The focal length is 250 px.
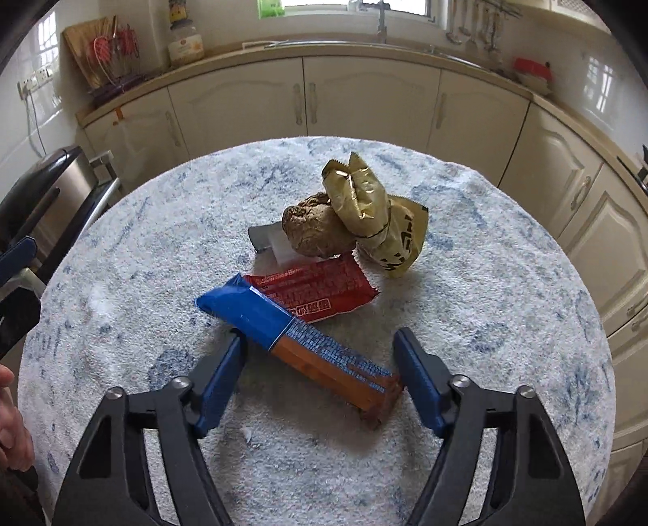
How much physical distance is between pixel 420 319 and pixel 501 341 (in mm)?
56

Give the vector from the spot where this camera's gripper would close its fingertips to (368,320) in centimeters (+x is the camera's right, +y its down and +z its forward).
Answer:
(2.6, -0.7, 0.2)

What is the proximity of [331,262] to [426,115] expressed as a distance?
808mm

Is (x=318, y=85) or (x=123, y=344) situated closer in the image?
(x=123, y=344)

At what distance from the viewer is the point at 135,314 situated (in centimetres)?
13.6

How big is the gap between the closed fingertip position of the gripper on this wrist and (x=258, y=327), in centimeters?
3.5

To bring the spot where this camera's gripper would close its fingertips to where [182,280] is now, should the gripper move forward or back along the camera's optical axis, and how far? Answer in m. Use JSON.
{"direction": "forward", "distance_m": 0.023}

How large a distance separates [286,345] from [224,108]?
0.803 m

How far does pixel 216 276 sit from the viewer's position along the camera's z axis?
0.152 m

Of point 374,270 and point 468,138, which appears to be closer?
point 374,270

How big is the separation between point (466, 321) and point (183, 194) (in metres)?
0.253

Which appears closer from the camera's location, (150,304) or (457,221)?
(150,304)

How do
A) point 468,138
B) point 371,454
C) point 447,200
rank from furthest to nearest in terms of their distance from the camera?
point 468,138
point 447,200
point 371,454

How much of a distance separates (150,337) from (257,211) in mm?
121

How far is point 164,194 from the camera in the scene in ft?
0.707

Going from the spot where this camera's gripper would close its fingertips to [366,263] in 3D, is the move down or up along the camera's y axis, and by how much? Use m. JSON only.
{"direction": "up", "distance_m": 0.038}

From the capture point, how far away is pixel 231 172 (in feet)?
0.737

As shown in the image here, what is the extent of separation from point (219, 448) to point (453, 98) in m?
0.958

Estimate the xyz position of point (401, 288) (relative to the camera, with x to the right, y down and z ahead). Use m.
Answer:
(0.049, 0.013, 0.142)

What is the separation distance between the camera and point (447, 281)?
14.3 centimetres

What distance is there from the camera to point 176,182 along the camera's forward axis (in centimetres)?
22.6

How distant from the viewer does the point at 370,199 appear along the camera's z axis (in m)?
0.100

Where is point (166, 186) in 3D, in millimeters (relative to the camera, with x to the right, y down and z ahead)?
(-163, -86, 224)

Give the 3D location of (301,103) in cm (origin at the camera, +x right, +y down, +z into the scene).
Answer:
(-5.1, -49.7, 64.9)

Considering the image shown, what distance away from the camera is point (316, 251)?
12.2 centimetres

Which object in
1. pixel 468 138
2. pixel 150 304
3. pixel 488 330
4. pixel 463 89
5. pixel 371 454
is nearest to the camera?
pixel 371 454

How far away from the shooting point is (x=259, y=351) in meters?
0.123
